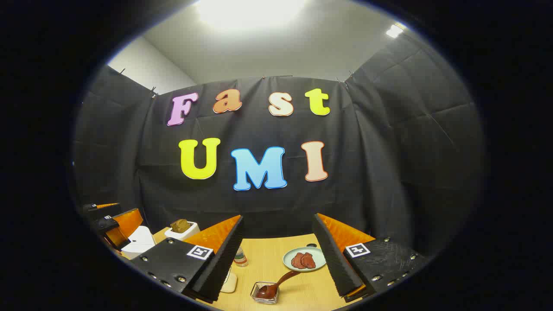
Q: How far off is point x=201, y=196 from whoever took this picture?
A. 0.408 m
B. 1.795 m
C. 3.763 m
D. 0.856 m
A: D.
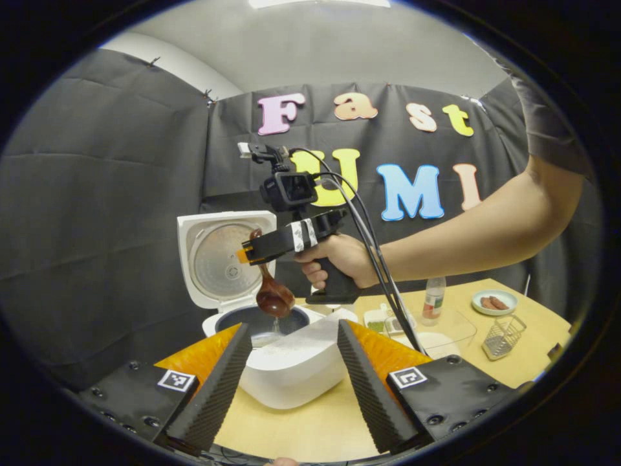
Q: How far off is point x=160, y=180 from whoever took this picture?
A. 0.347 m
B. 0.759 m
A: B.
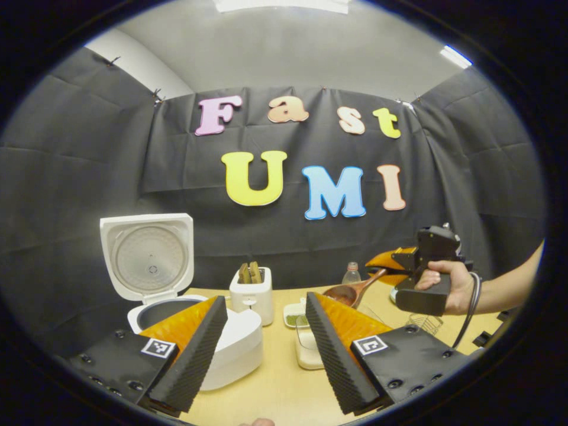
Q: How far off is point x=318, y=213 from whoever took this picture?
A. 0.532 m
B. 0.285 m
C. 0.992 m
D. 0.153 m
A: C.
